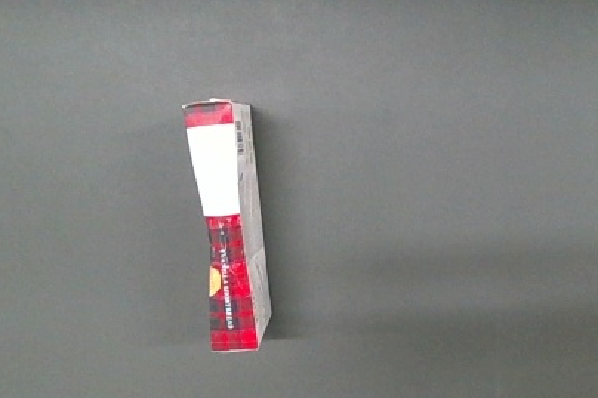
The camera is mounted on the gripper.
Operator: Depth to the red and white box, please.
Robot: 16.9 inches.
